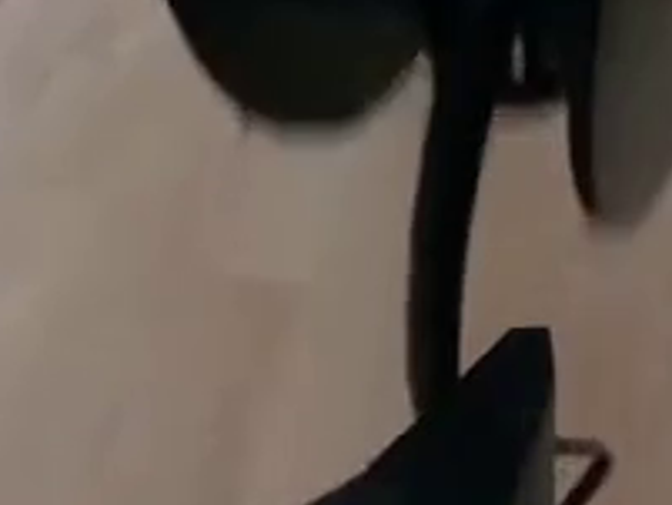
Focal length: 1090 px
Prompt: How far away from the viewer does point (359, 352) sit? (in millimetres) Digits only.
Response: 359

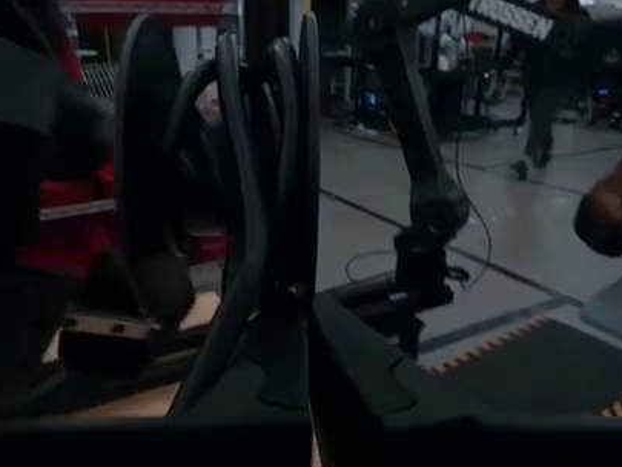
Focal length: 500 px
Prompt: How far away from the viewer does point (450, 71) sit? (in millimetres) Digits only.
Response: 4832

